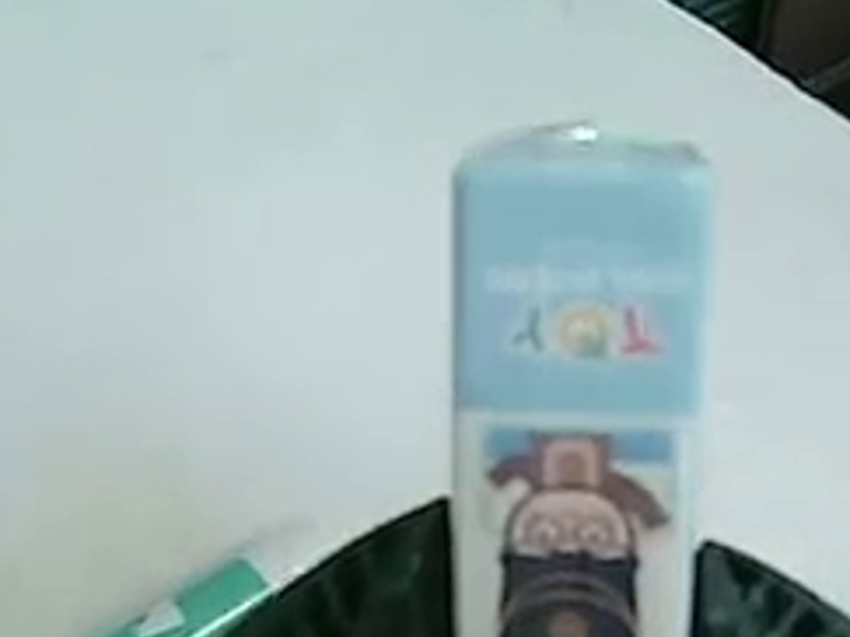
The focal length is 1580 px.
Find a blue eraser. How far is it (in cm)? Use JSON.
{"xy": [582, 323], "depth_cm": 12.0}
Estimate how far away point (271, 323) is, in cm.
42.8
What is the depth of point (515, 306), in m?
0.120
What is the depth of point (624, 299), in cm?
12.0
